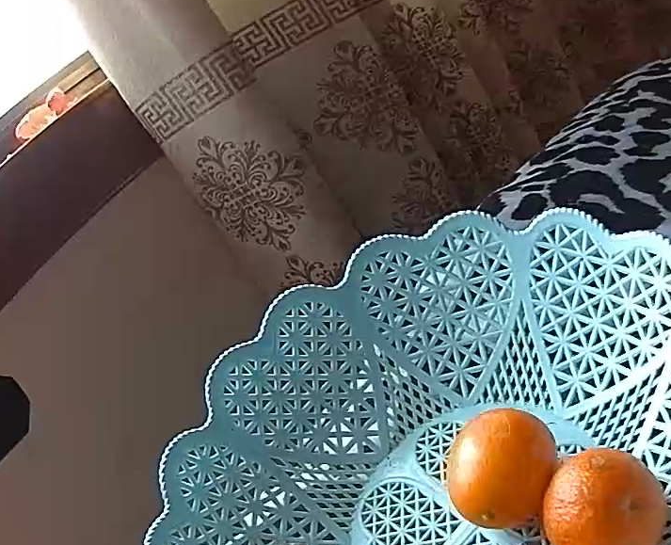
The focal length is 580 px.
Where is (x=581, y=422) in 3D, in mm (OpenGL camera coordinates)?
(93, -54, -200)

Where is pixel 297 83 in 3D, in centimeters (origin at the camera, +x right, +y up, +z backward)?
(-4.5, 21.1, -61.9)

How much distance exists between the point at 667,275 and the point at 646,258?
0.034ft

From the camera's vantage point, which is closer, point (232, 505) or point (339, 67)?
point (232, 505)

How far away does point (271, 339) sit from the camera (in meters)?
0.243

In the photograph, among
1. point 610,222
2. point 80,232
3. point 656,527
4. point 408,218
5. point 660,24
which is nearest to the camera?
point 656,527

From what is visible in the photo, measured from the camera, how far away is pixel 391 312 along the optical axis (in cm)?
24.8

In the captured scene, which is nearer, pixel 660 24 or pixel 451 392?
pixel 451 392

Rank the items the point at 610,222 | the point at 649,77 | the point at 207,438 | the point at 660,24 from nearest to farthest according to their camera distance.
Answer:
the point at 207,438, the point at 610,222, the point at 649,77, the point at 660,24

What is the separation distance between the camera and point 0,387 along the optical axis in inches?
4.75

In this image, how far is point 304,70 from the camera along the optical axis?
2.011ft

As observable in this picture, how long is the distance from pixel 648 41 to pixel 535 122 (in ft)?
2.030

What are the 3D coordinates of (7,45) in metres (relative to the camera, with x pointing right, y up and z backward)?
(-0.416, 0.311, -0.615)

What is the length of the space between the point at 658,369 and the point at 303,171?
45.0 cm

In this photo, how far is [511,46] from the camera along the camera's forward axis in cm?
91.3

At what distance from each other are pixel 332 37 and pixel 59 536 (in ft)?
2.036

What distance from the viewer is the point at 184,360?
2.172 feet

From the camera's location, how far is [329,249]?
616mm

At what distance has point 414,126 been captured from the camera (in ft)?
2.130

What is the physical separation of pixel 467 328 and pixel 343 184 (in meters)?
0.444

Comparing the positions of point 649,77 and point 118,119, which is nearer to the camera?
point 649,77

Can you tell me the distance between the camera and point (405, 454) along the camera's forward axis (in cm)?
22.7

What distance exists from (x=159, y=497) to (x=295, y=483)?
48.3cm
